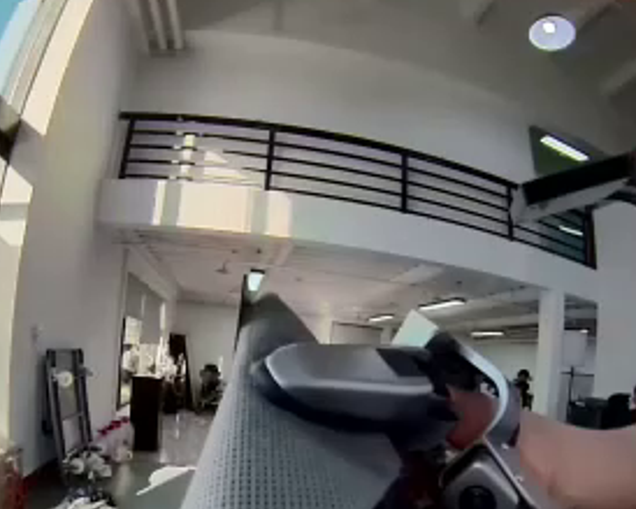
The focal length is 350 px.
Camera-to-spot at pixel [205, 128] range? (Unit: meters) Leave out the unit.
3.67

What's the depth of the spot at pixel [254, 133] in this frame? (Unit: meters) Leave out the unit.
3.77

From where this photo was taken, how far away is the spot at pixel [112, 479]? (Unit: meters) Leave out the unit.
2.30

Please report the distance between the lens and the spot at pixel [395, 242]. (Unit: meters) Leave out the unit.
3.86

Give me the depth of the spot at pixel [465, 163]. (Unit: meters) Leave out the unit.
4.22

